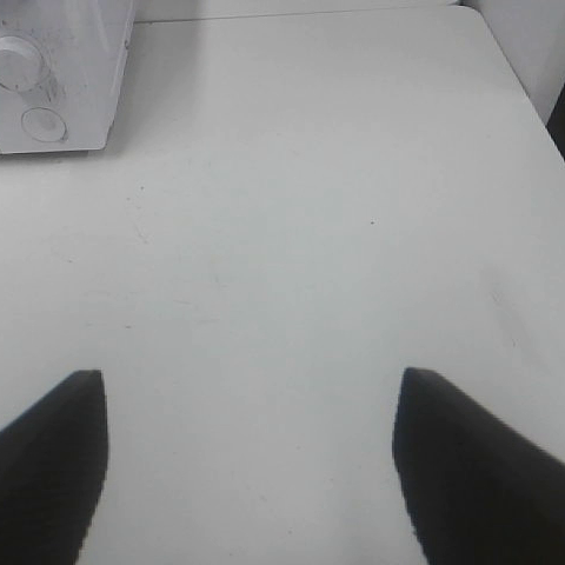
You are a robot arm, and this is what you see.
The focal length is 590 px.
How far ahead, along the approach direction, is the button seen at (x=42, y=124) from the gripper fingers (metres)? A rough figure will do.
0.41m.
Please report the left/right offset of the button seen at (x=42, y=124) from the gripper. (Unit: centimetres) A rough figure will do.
Left: 17cm.
